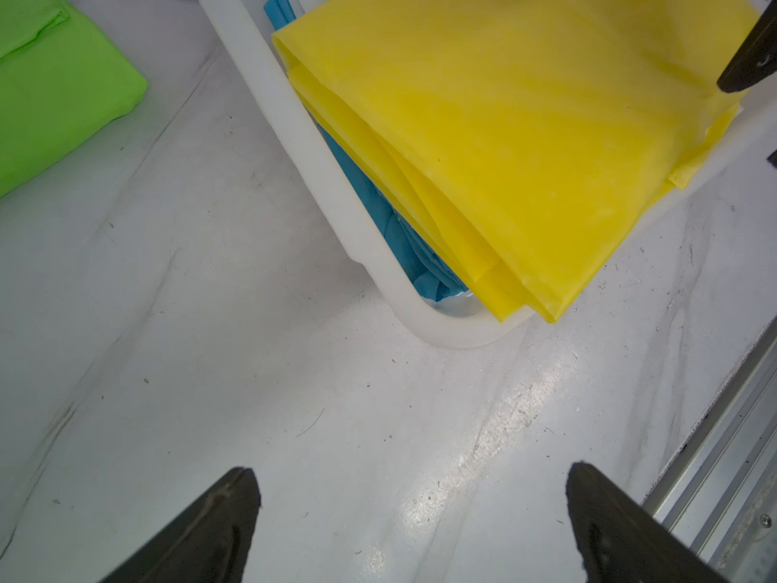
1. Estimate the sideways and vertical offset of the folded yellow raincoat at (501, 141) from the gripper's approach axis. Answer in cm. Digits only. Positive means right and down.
4.9, -7.8
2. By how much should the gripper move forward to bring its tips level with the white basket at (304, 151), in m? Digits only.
0.094
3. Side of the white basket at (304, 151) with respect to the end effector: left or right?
left
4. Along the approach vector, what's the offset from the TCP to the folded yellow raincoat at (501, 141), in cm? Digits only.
10.4
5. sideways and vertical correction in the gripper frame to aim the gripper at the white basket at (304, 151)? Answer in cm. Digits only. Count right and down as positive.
-4.2, -7.5
